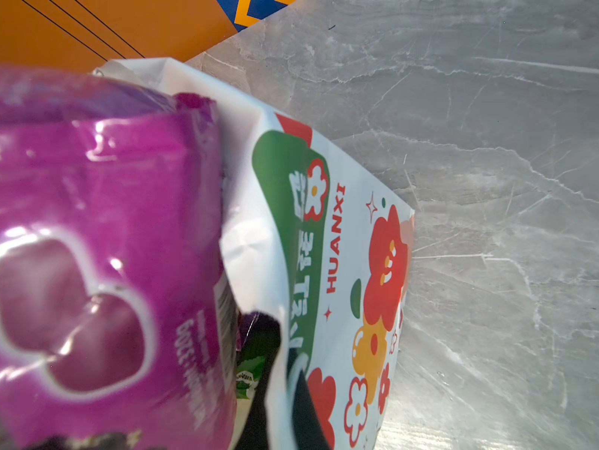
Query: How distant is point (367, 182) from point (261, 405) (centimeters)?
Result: About 13.2 centimeters.
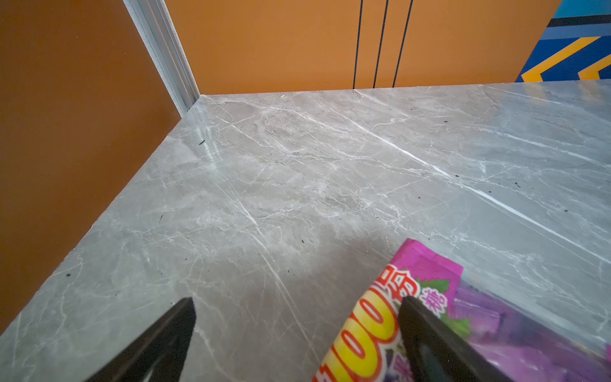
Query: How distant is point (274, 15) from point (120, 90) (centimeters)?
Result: About 26.3 centimeters.
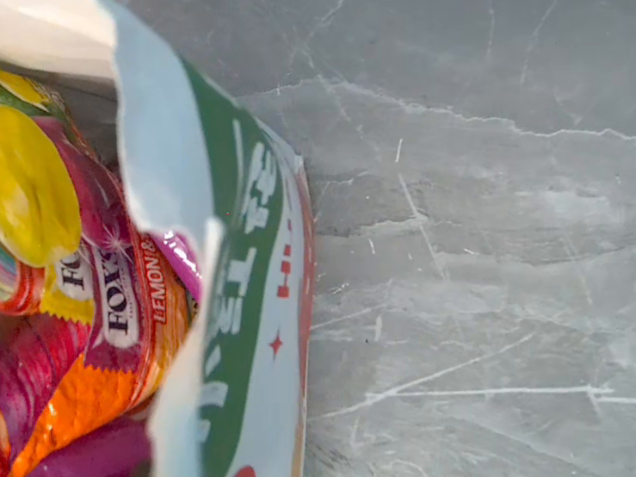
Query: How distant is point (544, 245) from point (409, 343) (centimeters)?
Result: About 7.4 centimeters.
